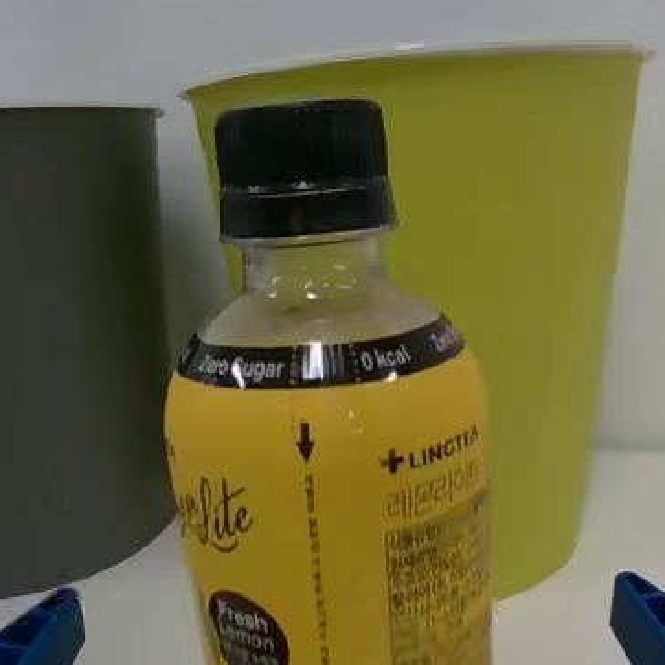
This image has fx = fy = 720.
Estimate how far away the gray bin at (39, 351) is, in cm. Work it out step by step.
Physical size ≈ 22.9 cm
Opposite edges: (30, 109), (43, 589)
Apparent size = √((43 - 30)² + (589 - 109)²) = 480 px
Distance from the camera = focal length × physical size / apparent size = 720 × 22.9 / 480 = 34.4 cm
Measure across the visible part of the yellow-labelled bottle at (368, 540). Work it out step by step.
Physical size ≈ 5.6 cm
Opposite edges: (187, 549), (488, 535)
Apparent size = √((488 - 187)² + (549 - 535)²) = 301 px
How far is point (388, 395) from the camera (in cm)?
11.5
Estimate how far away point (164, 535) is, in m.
0.410
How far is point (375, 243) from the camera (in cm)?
12.4
